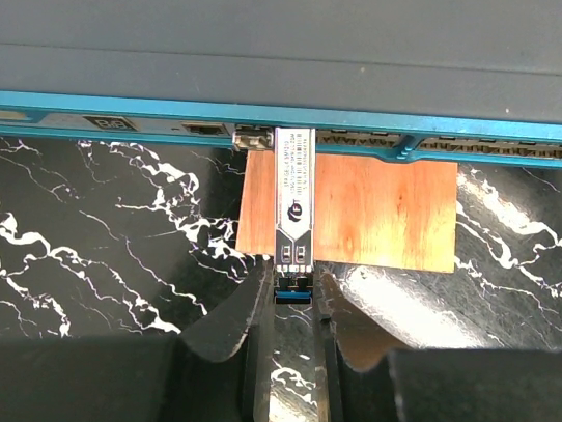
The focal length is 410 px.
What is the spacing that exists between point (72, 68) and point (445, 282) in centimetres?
38.2

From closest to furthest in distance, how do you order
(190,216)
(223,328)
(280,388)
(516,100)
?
(223,328)
(516,100)
(280,388)
(190,216)

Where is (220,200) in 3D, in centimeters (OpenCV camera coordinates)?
(-6.4, -1.1, 43.5)

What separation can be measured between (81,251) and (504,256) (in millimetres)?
444

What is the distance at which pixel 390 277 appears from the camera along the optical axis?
411mm

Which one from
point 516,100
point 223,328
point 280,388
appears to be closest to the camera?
point 223,328

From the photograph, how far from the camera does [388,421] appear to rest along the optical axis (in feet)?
0.15

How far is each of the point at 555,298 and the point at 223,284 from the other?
34.4 cm

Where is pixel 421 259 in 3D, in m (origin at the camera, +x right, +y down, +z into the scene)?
(0.142, 0.049, 0.400)

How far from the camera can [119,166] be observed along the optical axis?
0.45m

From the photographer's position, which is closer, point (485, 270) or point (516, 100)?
point (516, 100)

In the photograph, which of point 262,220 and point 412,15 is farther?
point 262,220

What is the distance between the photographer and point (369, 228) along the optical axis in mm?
409

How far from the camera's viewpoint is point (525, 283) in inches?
15.89

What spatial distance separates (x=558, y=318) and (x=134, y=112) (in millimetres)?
447

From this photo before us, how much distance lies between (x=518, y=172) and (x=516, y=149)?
1.062 ft

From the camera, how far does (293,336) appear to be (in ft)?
1.33

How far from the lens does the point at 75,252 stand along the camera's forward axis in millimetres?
432

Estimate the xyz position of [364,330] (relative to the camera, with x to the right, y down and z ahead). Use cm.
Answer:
(1.8, 2.5, 8.4)

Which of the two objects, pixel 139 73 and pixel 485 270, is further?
pixel 485 270

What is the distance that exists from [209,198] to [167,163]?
0.203ft

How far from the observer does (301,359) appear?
40.0 cm

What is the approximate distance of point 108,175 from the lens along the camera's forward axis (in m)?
0.45
